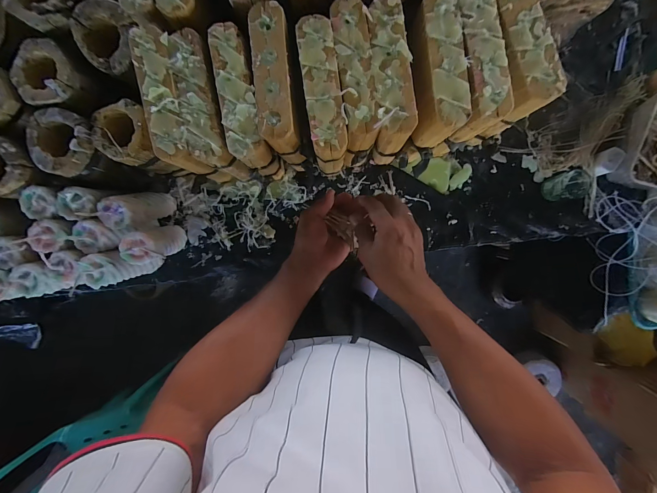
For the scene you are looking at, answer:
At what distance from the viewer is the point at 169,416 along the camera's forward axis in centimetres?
31.0

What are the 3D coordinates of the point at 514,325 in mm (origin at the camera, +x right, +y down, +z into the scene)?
(870, 369, 1389)

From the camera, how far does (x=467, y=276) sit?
1388mm

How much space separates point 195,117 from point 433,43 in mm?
311

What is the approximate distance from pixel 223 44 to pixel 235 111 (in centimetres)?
8.4

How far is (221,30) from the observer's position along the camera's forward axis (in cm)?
37.0

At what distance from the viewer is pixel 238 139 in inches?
14.84

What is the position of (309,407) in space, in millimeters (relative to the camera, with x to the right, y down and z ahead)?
(-17, 142, 262)

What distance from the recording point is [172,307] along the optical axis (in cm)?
143.0

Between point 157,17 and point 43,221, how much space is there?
35.3 centimetres

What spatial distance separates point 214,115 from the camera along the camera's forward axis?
14.97 inches

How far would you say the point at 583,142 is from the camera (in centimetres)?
55.8

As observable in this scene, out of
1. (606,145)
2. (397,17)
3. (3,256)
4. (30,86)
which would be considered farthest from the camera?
(606,145)

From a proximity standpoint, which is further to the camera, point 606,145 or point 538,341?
point 538,341

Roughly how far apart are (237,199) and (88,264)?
10.28 inches

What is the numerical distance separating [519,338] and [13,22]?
5.985 feet

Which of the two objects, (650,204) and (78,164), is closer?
(78,164)

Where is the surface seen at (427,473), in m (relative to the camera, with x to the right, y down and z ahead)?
(0.066, 0.151, 0.198)

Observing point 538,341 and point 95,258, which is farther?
point 538,341

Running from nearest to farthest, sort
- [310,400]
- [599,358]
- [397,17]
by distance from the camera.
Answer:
[310,400], [397,17], [599,358]

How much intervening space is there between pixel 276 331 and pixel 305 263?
0.10 m

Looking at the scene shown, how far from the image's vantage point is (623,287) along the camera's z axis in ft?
2.06

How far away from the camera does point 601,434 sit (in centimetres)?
131.9
